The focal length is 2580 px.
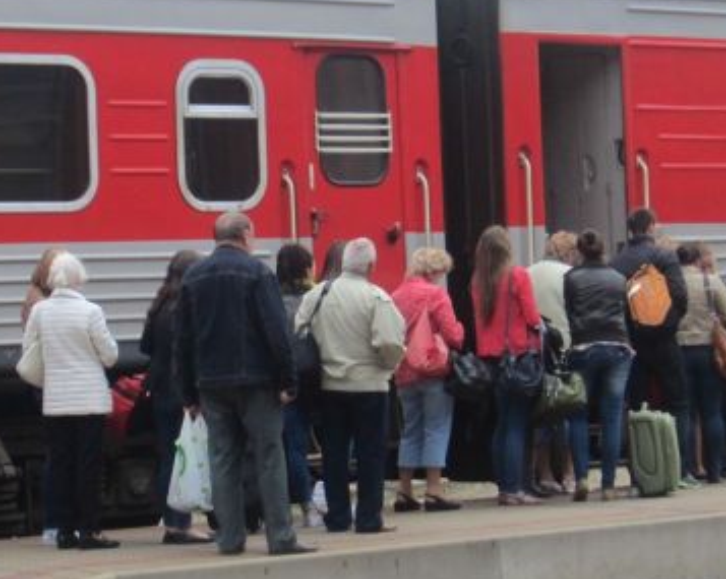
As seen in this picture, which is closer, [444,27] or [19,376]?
[19,376]

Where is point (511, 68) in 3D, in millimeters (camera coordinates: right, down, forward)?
(1061, -1585, 18423)

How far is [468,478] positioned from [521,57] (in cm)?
319

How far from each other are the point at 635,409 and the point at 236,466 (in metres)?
6.02

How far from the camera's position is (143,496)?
1698cm

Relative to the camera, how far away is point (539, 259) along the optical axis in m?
18.5

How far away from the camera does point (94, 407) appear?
14.4m

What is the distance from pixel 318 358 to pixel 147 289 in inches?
75.8

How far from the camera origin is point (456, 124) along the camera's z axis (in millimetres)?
18578

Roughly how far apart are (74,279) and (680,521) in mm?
3680

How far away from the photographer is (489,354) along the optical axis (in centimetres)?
1661

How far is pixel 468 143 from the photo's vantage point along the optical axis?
18.5 metres

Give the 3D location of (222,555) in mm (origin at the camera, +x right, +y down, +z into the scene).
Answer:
(-752, 1427, 13810)

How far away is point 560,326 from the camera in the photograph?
1733 cm

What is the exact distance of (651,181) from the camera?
1916 cm

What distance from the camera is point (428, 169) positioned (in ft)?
58.9

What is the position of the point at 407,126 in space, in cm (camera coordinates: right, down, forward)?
(31, -113, 1782)

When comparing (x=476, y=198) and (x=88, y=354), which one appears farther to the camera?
(x=476, y=198)

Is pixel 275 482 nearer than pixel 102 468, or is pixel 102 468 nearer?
pixel 275 482

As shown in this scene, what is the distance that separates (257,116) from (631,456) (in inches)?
134

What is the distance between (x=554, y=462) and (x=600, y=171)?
7.78 ft
